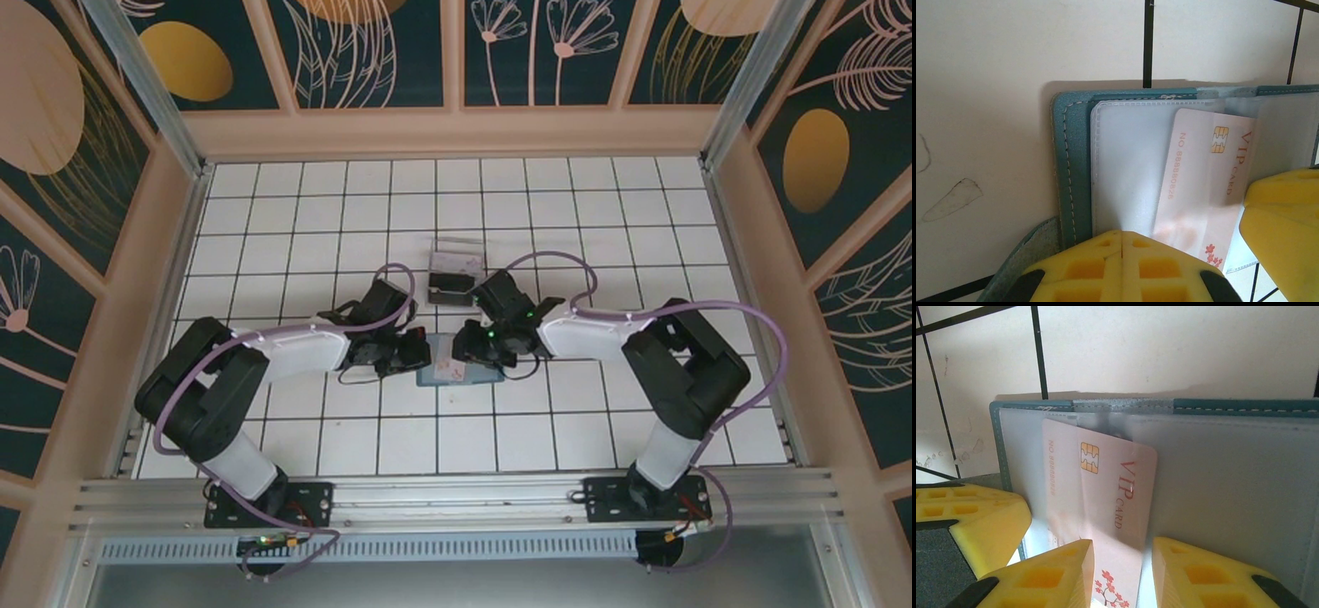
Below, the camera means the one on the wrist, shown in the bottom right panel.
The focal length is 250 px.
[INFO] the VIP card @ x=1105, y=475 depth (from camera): 9.9 centimetres
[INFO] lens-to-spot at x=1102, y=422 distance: 9.5 centimetres
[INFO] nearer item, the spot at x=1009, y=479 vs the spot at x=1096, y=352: the spot at x=1096, y=352
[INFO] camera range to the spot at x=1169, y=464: 8.8 centimetres
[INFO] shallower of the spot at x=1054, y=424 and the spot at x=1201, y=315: the spot at x=1201, y=315
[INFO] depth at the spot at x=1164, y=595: 7.1 centimetres
